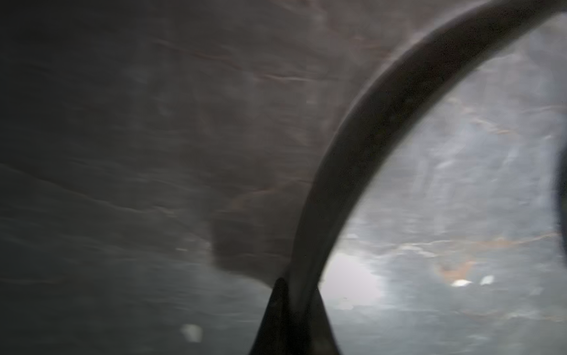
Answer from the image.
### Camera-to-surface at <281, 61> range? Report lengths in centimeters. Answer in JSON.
{"answer_cm": 7.1}

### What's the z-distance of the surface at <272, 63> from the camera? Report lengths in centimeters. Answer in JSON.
{"answer_cm": 7.1}

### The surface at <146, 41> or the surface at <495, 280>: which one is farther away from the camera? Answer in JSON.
{"answer": "surface at <495, 280>"}

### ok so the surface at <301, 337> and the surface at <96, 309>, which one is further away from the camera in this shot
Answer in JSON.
{"answer": "surface at <96, 309>"}

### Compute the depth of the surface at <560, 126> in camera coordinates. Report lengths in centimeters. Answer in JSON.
{"answer_cm": 8.3}

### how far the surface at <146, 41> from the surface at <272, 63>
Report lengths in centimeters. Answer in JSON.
{"answer_cm": 3.8}

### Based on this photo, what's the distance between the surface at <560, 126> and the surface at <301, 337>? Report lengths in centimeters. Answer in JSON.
{"answer_cm": 12.5}

